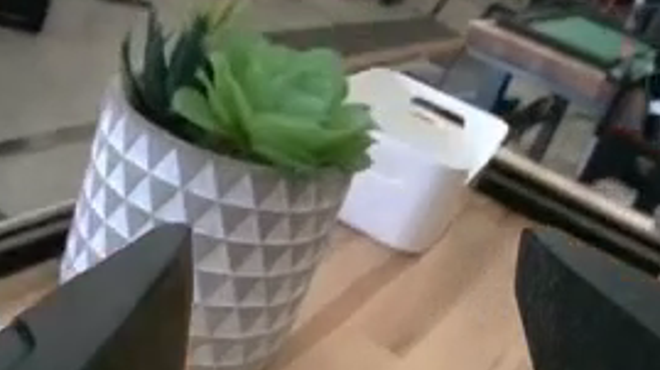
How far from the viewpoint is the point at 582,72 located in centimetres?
175.8

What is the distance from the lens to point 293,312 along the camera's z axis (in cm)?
41.3

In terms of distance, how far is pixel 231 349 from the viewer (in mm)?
389

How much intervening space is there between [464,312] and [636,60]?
148.3cm

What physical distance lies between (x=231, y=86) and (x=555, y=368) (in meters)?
0.260

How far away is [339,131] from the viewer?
13.98 inches

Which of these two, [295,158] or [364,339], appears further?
[364,339]

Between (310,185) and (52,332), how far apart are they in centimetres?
28.9

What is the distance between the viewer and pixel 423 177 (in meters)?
0.587

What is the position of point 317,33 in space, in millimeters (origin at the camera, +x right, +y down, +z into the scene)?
(-75, -882, 4559)

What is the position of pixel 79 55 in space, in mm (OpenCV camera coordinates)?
(-1098, -570, 3410)

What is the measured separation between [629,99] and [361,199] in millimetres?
1277

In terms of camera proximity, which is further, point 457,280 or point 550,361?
point 457,280

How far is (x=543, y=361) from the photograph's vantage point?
10.1 centimetres

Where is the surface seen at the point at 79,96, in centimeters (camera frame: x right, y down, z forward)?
(-96.5, -34.0, 300.9)

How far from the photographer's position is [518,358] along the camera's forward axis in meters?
0.535

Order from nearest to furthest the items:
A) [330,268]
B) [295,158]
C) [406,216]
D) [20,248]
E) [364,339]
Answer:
1. [295,158]
2. [20,248]
3. [364,339]
4. [330,268]
5. [406,216]

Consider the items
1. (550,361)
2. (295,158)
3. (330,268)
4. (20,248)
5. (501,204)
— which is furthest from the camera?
(501,204)

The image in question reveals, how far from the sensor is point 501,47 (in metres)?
1.841

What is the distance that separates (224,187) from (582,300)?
26.8cm

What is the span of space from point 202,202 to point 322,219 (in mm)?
63

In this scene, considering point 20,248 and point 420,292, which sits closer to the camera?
point 20,248

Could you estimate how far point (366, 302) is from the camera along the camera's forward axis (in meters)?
0.532
